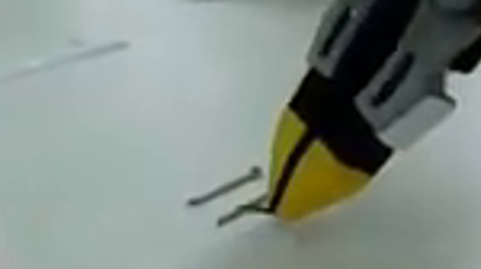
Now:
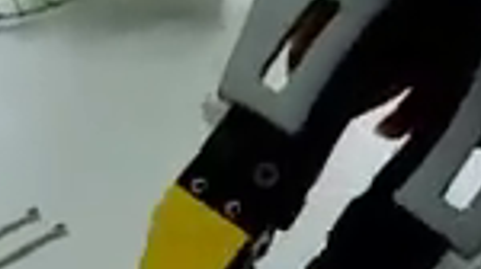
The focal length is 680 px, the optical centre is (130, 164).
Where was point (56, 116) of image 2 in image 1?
[273, 80]
